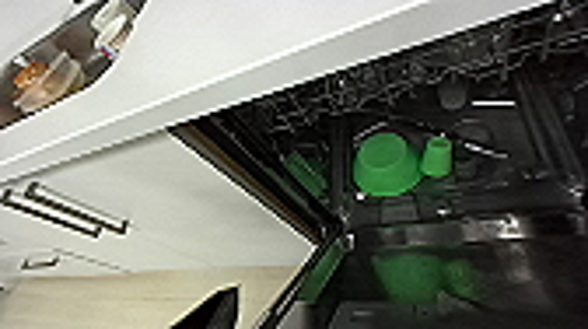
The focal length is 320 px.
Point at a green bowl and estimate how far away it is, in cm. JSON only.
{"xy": [386, 173], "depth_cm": 87.8}
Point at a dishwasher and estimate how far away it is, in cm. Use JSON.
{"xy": [411, 155], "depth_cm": 89.9}
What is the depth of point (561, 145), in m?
0.664
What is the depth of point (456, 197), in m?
0.840
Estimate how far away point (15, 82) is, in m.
1.035
